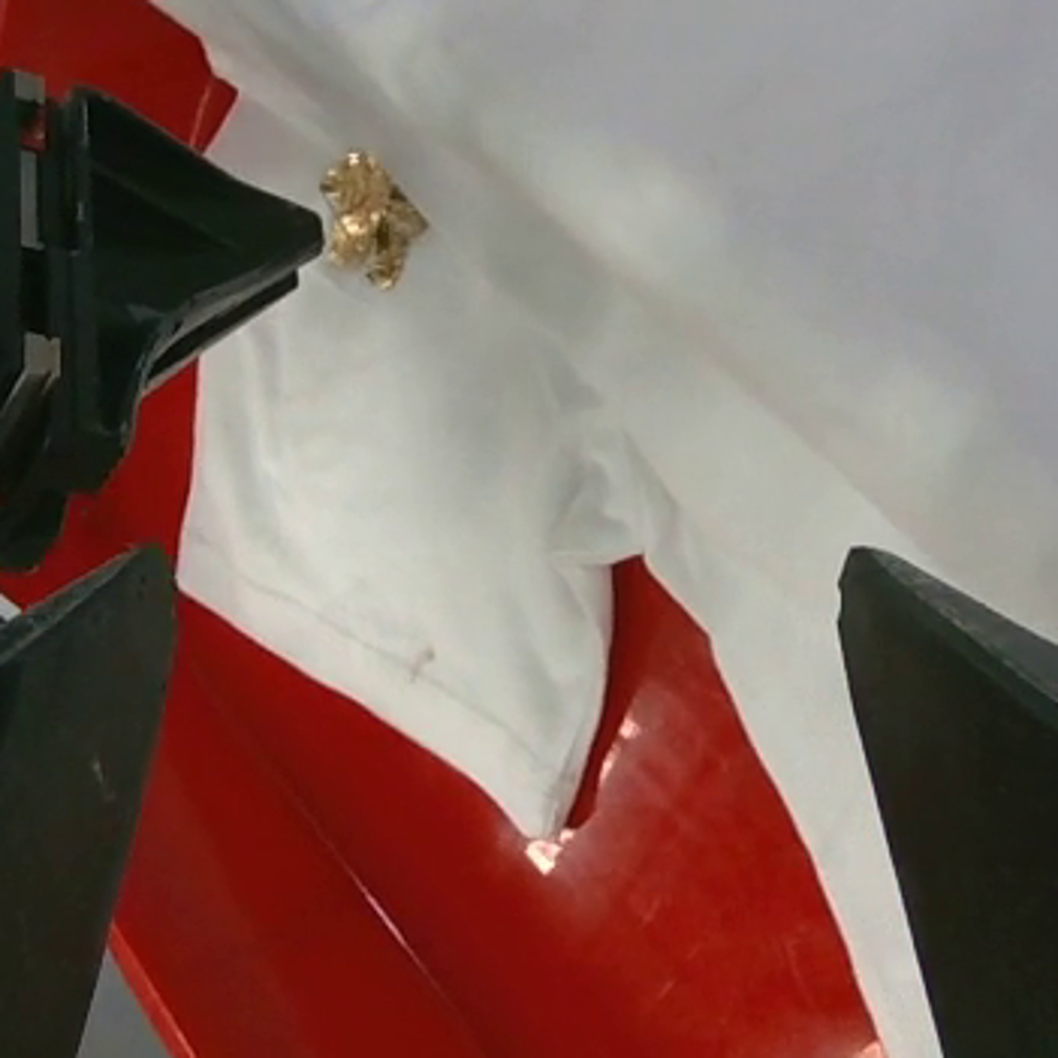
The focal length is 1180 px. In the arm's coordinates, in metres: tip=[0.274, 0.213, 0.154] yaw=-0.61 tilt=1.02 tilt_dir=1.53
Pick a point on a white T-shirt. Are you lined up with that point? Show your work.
White T-shirt: pixel (960, 79)
Going straight down, the gripper lands at: (849, 497)
Gap right in the picture: about 0.010 m
Gap up in the picture: about 0.080 m
Picture right, in the arm's axes = (cos(yaw), sin(yaw)) = (cos(-0.61), sin(-0.61)) = (0.820, -0.573)
Picture up, in the arm's axes = (-sin(yaw), cos(yaw)) = (0.573, 0.820)
Move = gap right * picture right + gap up * picture up = 0.010 * (0.820, -0.573) + 0.080 * (0.573, 0.820) = (0.054, 0.060) m
Target = tip + move = (0.274, 0.213) + (0.054, 0.060) = (0.328, 0.273) m
Distance to move = sqrt(0.054^2 + 0.060^2) = 0.081 m
Lined up (within 0.02 m)? 0.081 >= 0.02, so no
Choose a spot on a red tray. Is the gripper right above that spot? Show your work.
Red tray: pixel (351, 954)
Going straight down, the gripper lands at: (849, 497)
Gap right in the picture: about -0.178 m
Gap up in the picture: about -0.162 m
Picture right, in the arm's axes = (cos(yaw), sin(yaw)) = (cos(-0.61), sin(-0.61)) = (0.820, -0.573)
Picture up, in the arm's axes = (-sin(yaw), cos(yaw)) = (0.573, 0.820)
Move = gap right * picture right + gap up * picture up = -0.178 * (0.820, -0.573) + (-0.162) * (0.573, 0.820) = (-0.239, -0.031) m
Target = tip + move = (0.274, 0.213) + (-0.239, -0.031) = (0.035, 0.182) m
Distance to move = sqrt((-0.239)^2 + (-0.031)^2) = 0.241 m
Lined up (within 0.02 m)? 0.241 >= 0.02, so no
